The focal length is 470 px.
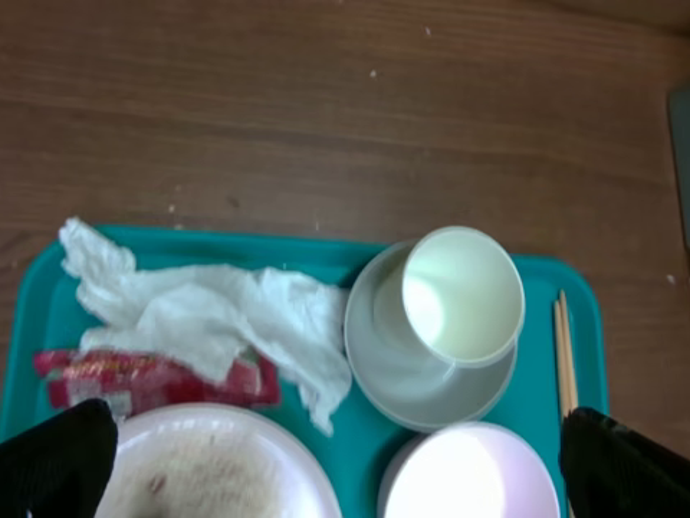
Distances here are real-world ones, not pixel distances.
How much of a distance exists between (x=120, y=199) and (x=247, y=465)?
0.194 metres

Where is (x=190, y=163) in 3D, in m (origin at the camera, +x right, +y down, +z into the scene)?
(-0.109, -0.067, 0.327)

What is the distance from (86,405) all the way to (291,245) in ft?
0.786

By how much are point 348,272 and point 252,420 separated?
4.73 inches

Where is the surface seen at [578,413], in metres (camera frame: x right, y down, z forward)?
(0.046, 0.031, 0.092)

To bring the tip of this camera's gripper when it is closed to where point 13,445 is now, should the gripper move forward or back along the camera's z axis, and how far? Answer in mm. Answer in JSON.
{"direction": "back", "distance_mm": 25}

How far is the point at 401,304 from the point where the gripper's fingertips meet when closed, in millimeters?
163

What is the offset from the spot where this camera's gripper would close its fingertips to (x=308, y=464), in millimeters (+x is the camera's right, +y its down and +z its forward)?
(-21, 95, 198)

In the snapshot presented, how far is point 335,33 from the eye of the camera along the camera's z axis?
37.2 cm

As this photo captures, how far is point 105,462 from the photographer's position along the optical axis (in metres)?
0.091

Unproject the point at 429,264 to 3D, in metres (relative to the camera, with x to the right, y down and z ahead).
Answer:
(0.047, 0.003, 0.261)

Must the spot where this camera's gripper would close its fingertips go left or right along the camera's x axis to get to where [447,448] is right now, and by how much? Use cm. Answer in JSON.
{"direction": "right", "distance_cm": 6.7}

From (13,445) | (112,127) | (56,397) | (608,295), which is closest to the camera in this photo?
(13,445)

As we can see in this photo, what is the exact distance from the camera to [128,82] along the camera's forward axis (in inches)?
12.83

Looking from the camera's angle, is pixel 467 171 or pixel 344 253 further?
pixel 467 171

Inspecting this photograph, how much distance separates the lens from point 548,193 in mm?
395

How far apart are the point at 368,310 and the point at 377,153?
0.447 ft

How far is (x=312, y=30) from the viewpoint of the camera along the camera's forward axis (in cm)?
36.8

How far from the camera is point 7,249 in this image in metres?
0.290

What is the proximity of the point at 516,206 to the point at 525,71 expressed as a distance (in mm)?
126

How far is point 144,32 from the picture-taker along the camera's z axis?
0.335m

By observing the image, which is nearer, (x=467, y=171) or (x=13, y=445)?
(x=13, y=445)

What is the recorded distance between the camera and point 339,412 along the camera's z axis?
1.049 feet

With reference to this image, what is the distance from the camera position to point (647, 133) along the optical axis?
0.434m

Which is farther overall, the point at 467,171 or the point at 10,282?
the point at 467,171

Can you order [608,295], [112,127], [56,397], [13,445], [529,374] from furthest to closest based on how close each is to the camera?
[608,295] → [529,374] → [112,127] → [56,397] → [13,445]

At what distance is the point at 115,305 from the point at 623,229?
0.405 m
